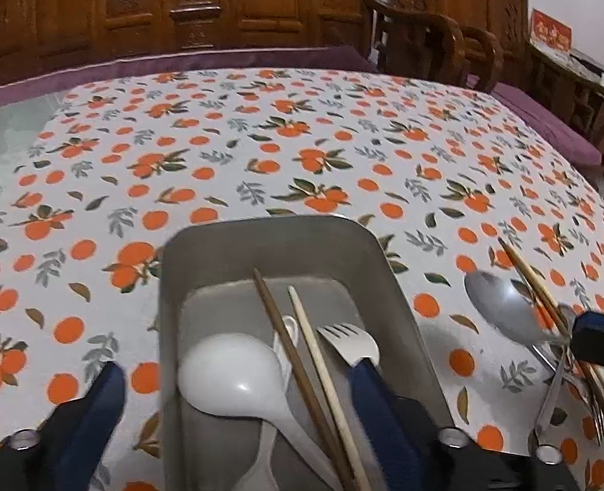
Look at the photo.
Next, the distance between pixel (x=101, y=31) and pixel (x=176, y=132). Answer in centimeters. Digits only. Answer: 94.7
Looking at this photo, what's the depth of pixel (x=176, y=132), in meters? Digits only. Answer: 0.387
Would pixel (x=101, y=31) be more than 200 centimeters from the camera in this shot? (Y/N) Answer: N
